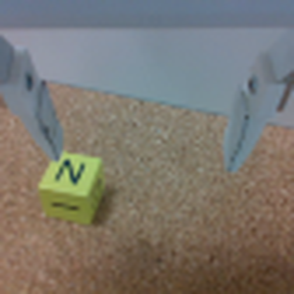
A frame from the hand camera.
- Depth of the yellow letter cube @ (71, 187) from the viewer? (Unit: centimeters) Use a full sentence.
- The yellow letter cube @ (71, 187) appears at a camera distance of 24.6 cm.
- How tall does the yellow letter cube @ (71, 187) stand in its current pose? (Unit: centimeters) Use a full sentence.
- The yellow letter cube @ (71, 187) rises 3.5 cm from the work surface.
